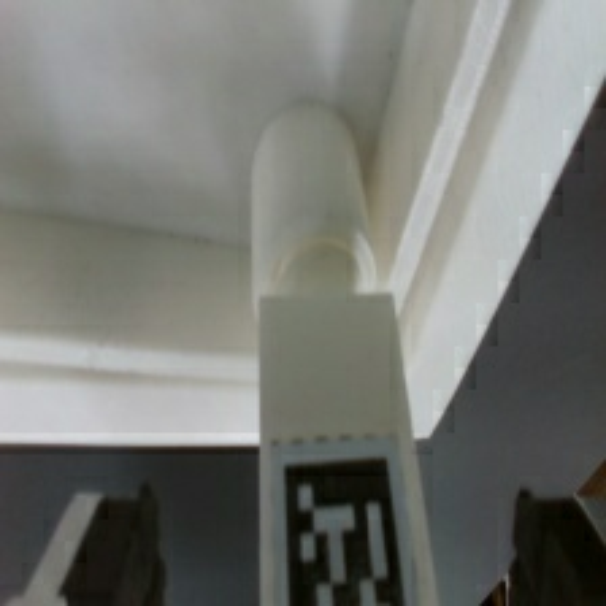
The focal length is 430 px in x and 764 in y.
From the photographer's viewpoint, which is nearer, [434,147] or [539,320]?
[434,147]

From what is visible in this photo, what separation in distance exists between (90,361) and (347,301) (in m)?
0.07

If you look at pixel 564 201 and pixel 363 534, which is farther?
pixel 564 201

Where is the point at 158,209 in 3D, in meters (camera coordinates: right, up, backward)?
(-0.045, 0.015, -0.130)

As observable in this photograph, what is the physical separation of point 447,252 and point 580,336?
4.47 inches

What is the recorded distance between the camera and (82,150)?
11.9 cm

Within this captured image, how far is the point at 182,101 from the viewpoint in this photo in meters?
0.12

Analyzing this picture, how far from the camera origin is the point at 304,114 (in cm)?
11.6

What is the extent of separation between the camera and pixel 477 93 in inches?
3.57

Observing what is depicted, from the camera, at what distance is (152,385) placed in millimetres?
126

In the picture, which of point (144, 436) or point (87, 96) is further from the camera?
point (144, 436)

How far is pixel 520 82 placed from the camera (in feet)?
0.29

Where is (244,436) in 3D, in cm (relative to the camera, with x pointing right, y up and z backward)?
(-2.1, -2.6, -14.2)

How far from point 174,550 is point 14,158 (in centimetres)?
16.1

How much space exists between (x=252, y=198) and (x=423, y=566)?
72 millimetres

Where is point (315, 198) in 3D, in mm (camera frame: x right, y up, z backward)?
(2, 14, -104)

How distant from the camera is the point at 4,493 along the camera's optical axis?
0.20 meters

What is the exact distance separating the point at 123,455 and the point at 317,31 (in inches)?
5.65

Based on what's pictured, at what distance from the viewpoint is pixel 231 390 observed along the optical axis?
131mm

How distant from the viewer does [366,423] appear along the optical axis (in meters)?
0.09

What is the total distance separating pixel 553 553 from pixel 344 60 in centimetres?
7.9

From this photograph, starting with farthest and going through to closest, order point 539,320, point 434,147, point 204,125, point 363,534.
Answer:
point 539,320
point 204,125
point 434,147
point 363,534

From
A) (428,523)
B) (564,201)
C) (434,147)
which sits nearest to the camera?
(434,147)
